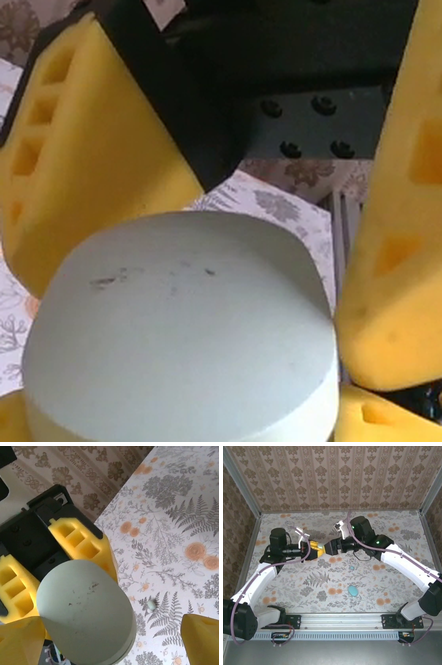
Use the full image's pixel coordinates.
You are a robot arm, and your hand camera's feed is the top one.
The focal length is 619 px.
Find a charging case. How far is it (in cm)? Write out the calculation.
Pixel: (181, 373)
Edges: (25, 395), (336, 395)
Apparent size = 336 - 25 = 311 px
Physical size ≈ 3.5 cm
Distance from the camera = focal length * physical size / apparent size = 619 * 3.5 / 311 = 7.0 cm
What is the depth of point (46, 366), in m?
0.072
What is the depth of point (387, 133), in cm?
8.5
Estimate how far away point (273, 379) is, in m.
0.068
